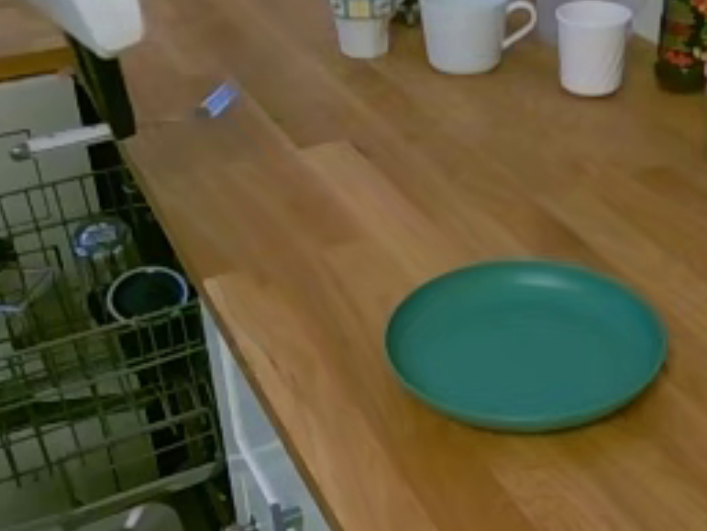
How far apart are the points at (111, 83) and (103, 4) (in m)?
0.121
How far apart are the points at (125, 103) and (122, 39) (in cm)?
12.0
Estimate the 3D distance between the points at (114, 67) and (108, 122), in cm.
5.0
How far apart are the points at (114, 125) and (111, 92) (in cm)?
3.1
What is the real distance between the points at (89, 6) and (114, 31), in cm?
2.4
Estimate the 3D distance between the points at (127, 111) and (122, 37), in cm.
12.8
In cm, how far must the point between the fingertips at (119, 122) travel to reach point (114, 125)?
1.4
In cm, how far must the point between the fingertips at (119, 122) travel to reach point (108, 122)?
1.8
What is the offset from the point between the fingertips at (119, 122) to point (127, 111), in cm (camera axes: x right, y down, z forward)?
1.1, -0.7, -1.3
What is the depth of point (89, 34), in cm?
74.5
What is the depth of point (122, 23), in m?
0.753
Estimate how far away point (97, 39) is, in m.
0.748
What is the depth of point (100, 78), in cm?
84.2
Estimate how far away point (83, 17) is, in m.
0.737
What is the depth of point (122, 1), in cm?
74.7
